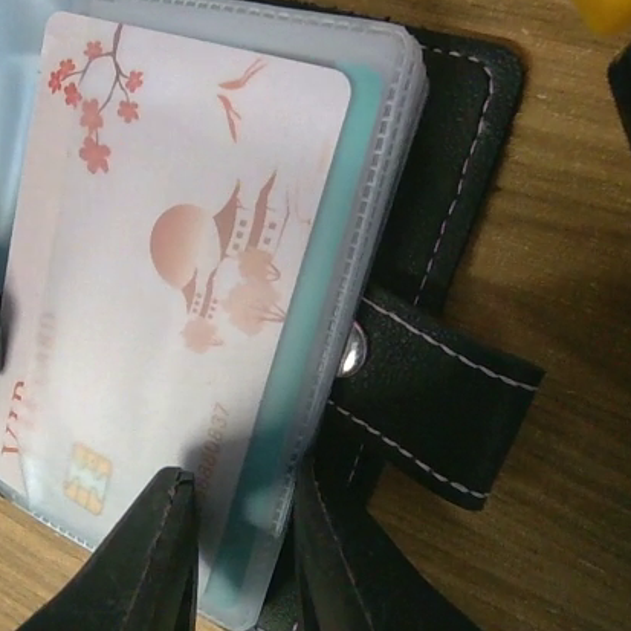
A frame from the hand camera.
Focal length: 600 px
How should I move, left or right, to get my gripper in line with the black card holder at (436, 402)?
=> Right
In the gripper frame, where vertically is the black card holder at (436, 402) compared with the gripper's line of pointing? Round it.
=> Up 2 cm
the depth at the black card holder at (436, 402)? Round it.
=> Roughly 8 cm
